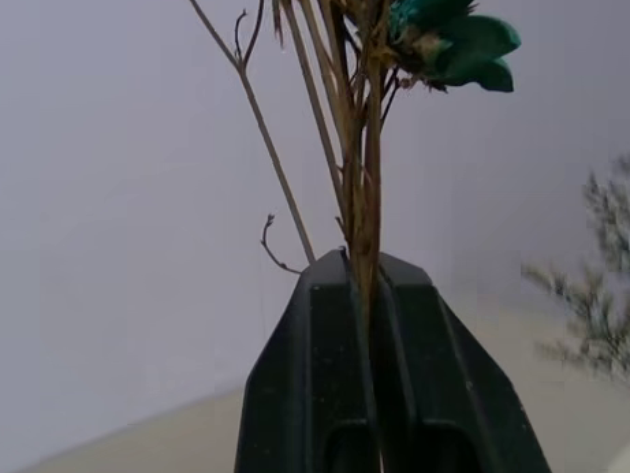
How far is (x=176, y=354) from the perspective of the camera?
624 millimetres

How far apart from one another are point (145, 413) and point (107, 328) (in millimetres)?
112

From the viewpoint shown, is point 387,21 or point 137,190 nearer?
point 387,21

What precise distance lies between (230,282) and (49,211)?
0.225 metres

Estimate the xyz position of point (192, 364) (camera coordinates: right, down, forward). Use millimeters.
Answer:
(-146, 153, 638)

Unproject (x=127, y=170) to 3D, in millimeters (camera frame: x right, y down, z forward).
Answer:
(-202, -71, 574)

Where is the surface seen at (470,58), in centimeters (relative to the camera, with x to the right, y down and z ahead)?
(2.7, -3.1, 9.3)

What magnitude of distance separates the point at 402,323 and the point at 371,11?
54 millimetres

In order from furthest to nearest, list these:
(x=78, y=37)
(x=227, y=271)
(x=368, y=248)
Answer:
(x=227, y=271), (x=78, y=37), (x=368, y=248)

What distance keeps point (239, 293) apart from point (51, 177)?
0.259 meters

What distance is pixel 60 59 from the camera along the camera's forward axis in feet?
1.713

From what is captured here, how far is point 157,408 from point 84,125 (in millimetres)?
325

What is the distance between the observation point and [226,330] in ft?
2.178

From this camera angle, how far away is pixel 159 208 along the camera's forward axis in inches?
23.59

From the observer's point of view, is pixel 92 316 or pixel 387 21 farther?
pixel 92 316

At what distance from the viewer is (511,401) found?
6.6 centimetres

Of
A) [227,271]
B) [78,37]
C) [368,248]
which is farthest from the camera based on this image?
[227,271]

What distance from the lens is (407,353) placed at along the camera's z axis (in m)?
0.069

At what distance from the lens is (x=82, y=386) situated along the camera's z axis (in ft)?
1.821

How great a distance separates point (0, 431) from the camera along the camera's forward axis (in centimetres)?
50.6

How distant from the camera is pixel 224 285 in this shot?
65.9 centimetres

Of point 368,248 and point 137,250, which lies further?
point 137,250

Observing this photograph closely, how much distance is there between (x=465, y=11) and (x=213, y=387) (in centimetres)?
62.8
